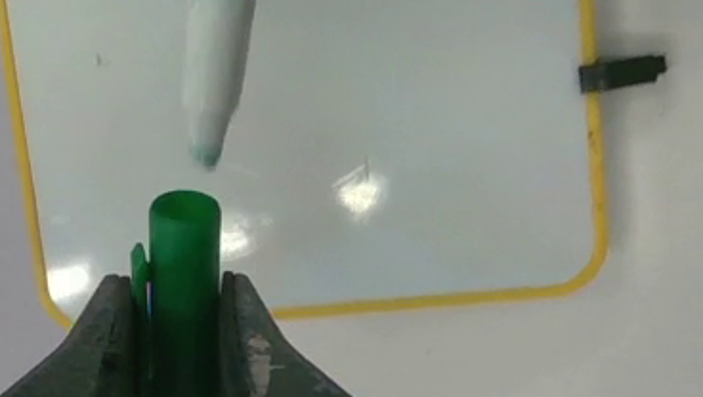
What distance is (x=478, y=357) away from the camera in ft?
1.759

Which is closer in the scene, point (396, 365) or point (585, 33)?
point (585, 33)

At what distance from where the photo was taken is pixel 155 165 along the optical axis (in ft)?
1.301

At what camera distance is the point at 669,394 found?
439 mm

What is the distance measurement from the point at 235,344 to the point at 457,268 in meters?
0.319

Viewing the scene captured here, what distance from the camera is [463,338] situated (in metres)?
0.543

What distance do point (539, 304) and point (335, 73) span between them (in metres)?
0.187

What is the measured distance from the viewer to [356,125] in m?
0.400

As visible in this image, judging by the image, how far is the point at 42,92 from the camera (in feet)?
1.273

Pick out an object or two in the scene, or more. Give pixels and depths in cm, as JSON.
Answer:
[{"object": "green marker cap", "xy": [184, 237], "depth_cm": 11.9}]

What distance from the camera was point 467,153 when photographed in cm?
40.6

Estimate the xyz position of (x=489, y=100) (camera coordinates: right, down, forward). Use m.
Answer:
(0.062, -0.046, 0.402)

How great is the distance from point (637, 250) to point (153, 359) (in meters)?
0.352

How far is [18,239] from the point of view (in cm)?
69.5

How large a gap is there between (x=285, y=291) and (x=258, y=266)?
0.018 m

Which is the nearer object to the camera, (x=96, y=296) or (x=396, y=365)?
(x=96, y=296)

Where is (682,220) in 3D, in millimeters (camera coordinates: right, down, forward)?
(149, 10, 415)

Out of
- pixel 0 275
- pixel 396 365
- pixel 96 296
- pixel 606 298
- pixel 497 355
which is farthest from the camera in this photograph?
pixel 0 275
